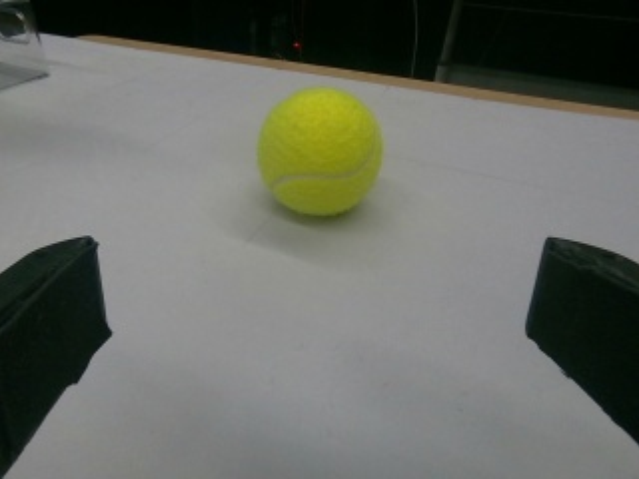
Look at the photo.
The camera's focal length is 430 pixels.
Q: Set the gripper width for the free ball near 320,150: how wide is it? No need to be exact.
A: 6cm.
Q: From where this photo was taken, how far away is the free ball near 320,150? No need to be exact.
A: 20cm.
